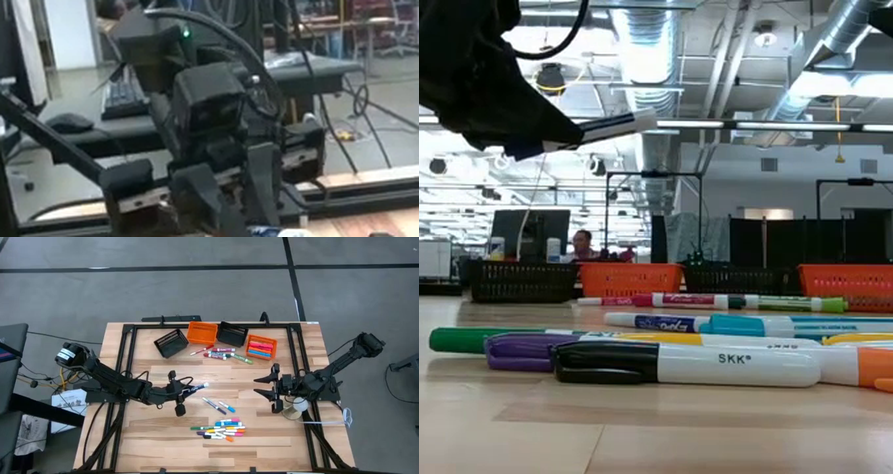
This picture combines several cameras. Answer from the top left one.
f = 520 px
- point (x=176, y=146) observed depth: 16.6 in
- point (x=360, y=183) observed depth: 31.1 in
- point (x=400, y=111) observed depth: 161.6 in
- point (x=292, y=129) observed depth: 17.0 in
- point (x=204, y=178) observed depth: 15.1 in
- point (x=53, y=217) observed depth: 32.1 in
